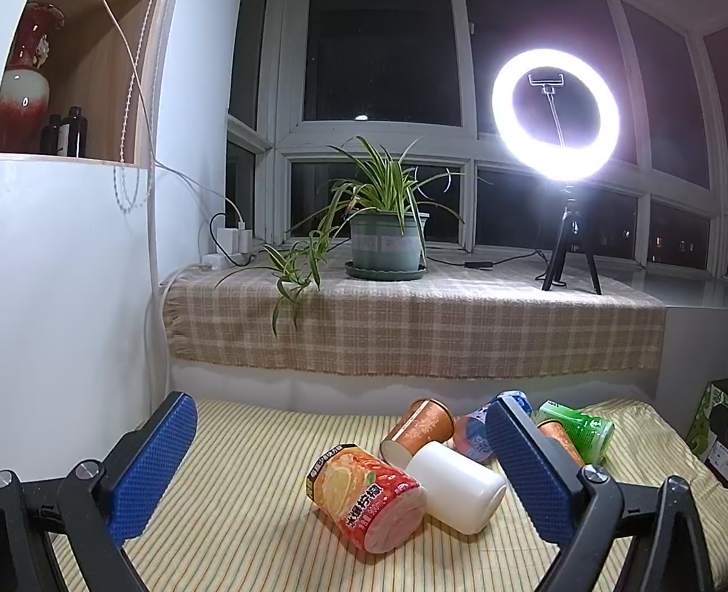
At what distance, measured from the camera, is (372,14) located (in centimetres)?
105.6

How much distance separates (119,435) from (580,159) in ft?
2.96

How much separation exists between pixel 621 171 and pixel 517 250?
2.138 feet

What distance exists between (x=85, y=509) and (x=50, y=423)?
15.15 inches

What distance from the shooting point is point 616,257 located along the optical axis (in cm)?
125.3

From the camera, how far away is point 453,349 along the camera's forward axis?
0.51 m

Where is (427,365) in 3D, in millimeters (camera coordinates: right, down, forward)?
(97, 105, 522)

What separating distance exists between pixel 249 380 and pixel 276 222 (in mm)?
771

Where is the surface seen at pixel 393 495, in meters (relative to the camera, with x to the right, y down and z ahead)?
(0.027, 0.163, 0.254)

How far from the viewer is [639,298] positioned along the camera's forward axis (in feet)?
1.73

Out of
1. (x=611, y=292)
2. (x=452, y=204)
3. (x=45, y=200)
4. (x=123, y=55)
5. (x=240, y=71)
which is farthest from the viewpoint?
(x=452, y=204)

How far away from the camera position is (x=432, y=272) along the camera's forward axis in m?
0.69

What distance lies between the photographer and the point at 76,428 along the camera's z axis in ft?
1.01

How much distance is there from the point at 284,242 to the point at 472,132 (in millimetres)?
793

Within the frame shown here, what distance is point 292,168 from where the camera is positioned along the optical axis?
120.4 cm

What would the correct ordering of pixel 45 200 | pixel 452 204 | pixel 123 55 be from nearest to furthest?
pixel 45 200
pixel 123 55
pixel 452 204

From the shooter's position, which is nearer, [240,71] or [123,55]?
[123,55]

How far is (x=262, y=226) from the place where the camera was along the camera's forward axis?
1.18 metres

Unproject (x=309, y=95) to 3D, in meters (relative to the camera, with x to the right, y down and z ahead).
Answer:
(-0.191, -0.745, 1.133)

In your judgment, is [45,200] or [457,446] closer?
[45,200]

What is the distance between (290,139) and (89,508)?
1267mm

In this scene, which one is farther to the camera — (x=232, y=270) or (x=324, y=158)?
(x=324, y=158)

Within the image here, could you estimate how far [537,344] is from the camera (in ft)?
1.67
